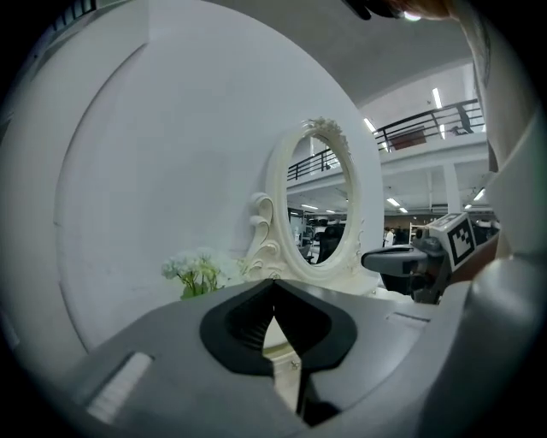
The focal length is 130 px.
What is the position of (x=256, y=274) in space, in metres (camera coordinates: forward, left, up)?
(0.347, 0.045, -0.159)

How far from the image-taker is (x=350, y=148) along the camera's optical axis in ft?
2.194

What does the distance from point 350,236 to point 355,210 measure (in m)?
0.149

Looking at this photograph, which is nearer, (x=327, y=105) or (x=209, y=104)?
(x=209, y=104)

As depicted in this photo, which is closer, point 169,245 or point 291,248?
point 169,245

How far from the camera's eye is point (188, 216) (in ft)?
1.013

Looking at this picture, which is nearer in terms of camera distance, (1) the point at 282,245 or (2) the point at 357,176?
(1) the point at 282,245

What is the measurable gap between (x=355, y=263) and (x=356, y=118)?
1088 mm

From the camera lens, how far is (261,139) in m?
0.403

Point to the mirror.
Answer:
(323, 214)

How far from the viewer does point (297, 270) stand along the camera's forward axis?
41.0cm

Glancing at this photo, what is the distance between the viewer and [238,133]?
1.197 feet

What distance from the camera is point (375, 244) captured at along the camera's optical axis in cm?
82.3

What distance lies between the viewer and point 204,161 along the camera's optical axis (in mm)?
324

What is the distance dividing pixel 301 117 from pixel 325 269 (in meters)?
0.662

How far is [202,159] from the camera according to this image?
0.322m

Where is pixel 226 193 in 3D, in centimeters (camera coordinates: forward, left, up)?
(35.7, 13.2, 7.1)

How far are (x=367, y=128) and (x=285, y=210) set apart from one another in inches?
48.20
